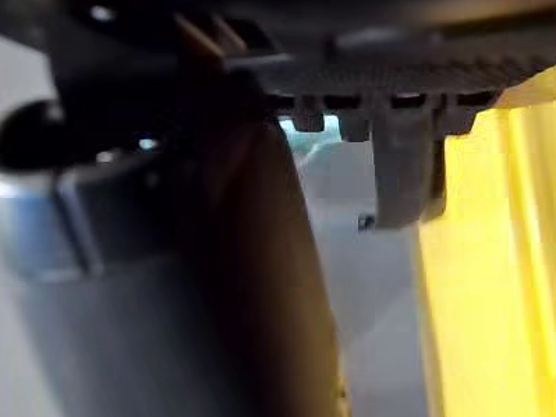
- From the camera, how far is the surface at (280,253)?
A) 6.4 cm B) 3.7 cm C) 18.6 cm D) 10.9 cm
- A) 6.4 cm
- From the camera, how far is the surface at (402,182)?
A) 9.9 cm B) 6.9 cm C) 4.7 cm
- A) 9.9 cm
- From the camera, how far is the surface at (521,177)?
A) 9.8 cm B) 6.8 cm
- A) 9.8 cm
- From the camera, how far is the surface at (513,78)?
A) 3.6 cm B) 2.1 cm C) 6.3 cm
- C) 6.3 cm
